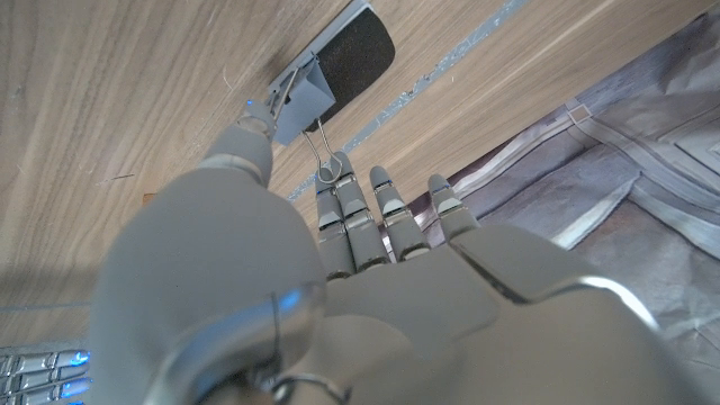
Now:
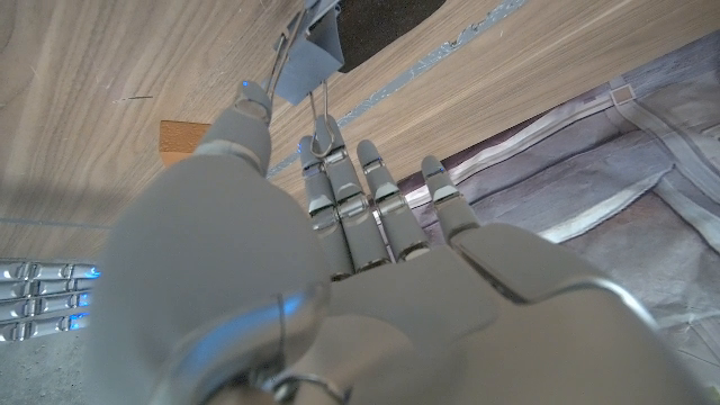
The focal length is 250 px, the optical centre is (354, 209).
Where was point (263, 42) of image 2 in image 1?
[234, 115]
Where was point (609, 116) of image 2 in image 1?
[572, 134]
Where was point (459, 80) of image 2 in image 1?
[424, 121]
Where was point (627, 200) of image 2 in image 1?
[606, 211]
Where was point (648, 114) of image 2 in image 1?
[606, 128]
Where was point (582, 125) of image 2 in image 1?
[549, 145]
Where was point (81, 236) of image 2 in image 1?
[69, 316]
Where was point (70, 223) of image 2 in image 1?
[57, 304]
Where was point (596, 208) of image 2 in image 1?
[579, 222]
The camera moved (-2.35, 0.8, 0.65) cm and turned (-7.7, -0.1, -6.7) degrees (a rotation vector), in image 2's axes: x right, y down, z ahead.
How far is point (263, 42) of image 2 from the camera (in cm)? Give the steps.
Same point in image 1: (234, 115)
Lens distortion: small, but non-square pixels can throw off triangulation
Depth ~ 22.8 cm
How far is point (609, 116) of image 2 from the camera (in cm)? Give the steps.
Same point in image 1: (572, 134)
Lens distortion: small, but non-square pixels can throw off triangulation
Depth ~ 40.4 cm
